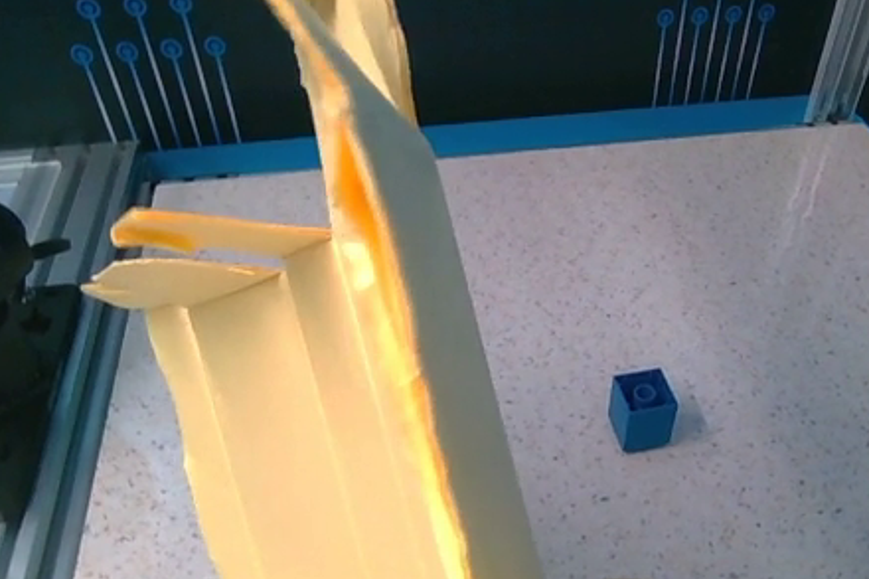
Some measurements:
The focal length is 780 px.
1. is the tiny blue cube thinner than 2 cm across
no
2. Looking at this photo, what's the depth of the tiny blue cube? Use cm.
47.3 cm
